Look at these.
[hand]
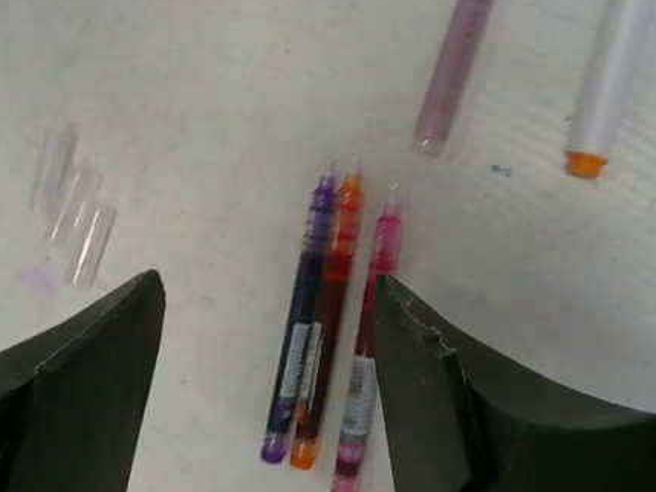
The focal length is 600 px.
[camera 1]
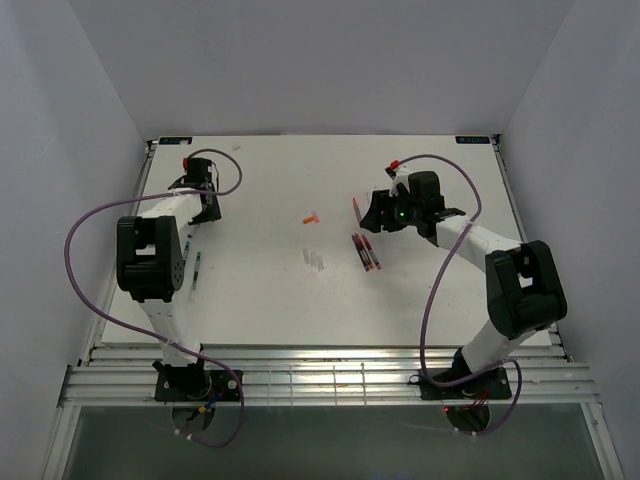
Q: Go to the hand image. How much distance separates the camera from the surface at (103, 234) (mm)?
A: 276
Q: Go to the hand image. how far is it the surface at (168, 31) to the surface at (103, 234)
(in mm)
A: 99
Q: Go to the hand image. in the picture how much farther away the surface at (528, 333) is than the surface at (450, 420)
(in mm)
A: 130
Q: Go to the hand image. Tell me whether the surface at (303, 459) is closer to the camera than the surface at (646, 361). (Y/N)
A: N
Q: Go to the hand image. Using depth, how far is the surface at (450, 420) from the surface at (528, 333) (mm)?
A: 140
